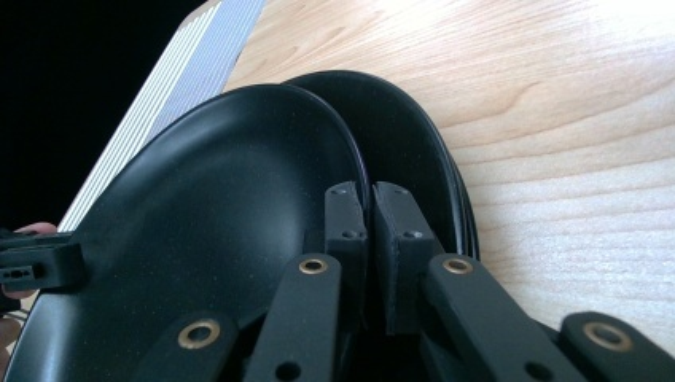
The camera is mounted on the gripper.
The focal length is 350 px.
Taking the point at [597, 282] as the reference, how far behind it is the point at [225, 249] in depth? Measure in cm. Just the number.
7.9
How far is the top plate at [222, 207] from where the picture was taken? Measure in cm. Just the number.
19.4
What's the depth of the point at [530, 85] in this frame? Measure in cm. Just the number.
14.6
